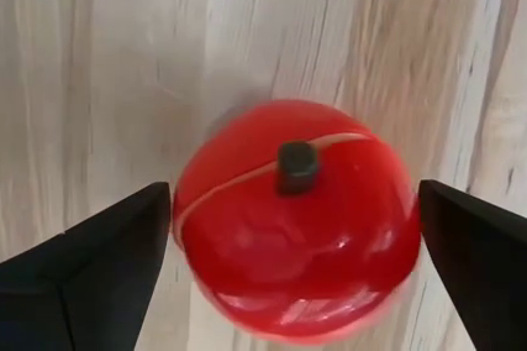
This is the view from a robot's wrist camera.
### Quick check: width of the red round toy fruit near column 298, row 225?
5.7 cm

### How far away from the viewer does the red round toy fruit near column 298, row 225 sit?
8.8 cm

